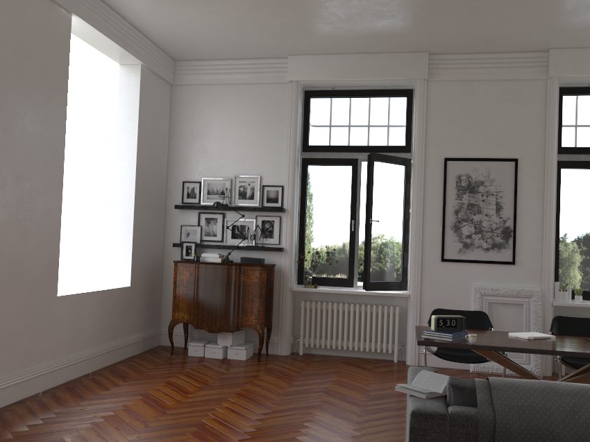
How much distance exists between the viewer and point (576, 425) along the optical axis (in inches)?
121

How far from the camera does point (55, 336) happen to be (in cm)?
590

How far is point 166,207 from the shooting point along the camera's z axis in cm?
856

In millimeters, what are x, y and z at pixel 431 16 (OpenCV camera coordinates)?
(1469, -2209, 6705)

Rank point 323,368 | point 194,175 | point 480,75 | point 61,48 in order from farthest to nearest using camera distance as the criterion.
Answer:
point 194,175 > point 480,75 > point 323,368 > point 61,48

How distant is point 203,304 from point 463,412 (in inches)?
194

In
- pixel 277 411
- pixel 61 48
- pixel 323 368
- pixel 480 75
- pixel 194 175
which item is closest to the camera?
pixel 277 411

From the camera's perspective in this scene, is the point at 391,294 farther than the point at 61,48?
Yes

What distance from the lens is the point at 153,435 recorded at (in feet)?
15.0

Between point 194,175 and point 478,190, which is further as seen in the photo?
point 194,175

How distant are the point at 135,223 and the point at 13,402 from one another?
284cm

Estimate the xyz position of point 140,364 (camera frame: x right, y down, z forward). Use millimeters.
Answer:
(-1805, 1679, 7125)

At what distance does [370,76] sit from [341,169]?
4.24 ft

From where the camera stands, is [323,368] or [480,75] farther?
[480,75]

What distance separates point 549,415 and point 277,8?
499 cm

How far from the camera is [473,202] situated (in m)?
7.84

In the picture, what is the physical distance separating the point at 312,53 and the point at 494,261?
139 inches

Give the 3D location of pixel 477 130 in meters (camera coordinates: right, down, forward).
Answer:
(2.31, -1.15, 7.89)

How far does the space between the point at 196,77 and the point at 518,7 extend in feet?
13.9

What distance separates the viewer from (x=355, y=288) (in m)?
8.32

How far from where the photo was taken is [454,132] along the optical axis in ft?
26.0

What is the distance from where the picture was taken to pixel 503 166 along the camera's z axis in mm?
7797

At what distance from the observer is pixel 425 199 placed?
7954 millimetres
